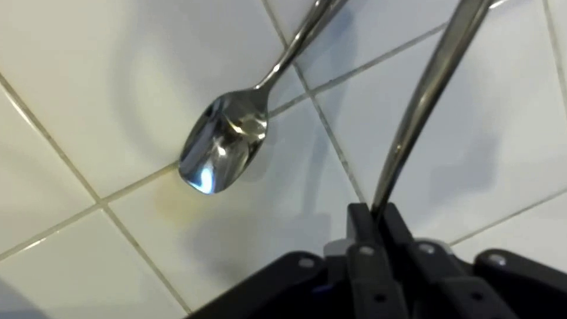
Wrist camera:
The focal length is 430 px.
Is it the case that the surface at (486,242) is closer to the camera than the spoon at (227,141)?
no
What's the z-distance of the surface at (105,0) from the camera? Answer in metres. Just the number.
0.182
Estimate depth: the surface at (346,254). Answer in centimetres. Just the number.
12.6
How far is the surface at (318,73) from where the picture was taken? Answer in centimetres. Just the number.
20.0
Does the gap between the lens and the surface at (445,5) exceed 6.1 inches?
yes
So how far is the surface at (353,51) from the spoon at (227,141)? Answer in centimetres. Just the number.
7.1
